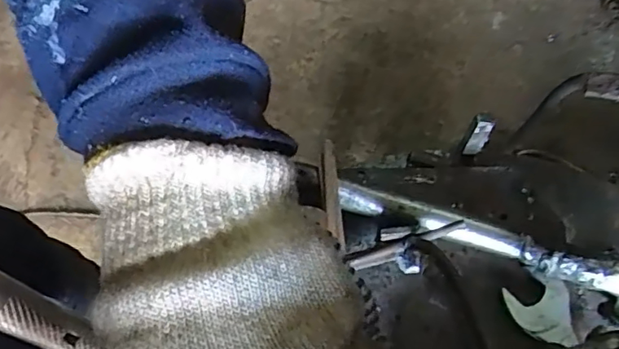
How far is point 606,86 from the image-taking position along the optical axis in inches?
15.68

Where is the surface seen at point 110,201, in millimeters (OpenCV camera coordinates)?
(-66, 9, 185)

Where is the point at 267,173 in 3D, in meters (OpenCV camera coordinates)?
(-0.014, 0.000, 0.187)

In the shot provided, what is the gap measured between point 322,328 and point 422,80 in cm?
124.0

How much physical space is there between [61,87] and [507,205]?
0.897 ft

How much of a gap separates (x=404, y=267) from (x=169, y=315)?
0.187 m

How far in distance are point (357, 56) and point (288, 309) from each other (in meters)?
1.259

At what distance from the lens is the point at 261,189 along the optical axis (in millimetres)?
185

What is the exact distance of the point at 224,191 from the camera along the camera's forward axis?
17.9cm

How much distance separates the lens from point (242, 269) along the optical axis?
0.167 meters

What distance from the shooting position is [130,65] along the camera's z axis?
0.580ft

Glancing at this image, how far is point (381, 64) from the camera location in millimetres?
1360

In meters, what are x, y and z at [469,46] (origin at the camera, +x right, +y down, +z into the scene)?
(0.409, -0.328, 1.431)

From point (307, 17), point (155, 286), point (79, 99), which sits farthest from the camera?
point (307, 17)

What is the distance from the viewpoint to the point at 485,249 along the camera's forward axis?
33.2cm

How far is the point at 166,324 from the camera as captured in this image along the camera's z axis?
163mm

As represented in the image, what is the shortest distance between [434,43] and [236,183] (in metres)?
1.374

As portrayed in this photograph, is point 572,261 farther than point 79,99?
Yes

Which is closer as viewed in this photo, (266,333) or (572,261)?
(266,333)

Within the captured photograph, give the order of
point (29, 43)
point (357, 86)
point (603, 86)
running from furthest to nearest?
point (357, 86) → point (603, 86) → point (29, 43)

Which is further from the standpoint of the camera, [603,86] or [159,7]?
[603,86]

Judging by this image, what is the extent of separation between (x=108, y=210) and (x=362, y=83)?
3.818ft

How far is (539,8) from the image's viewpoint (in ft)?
4.837
